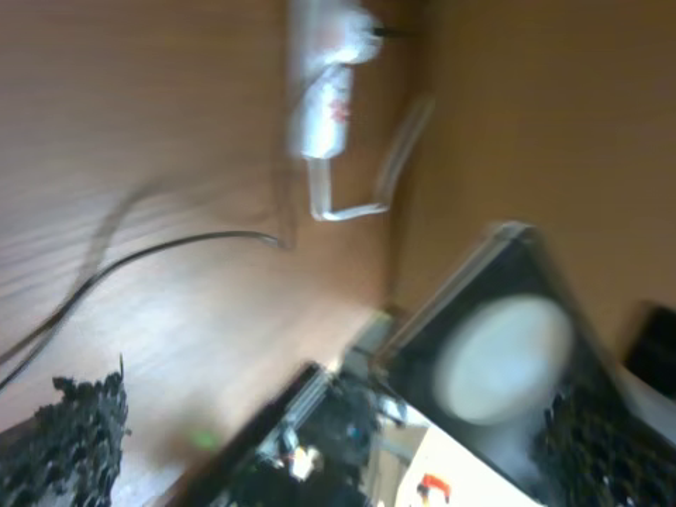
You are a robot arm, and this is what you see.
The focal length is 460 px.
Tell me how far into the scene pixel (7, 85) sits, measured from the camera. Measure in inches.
9.5
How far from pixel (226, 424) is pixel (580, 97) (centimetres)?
68.7
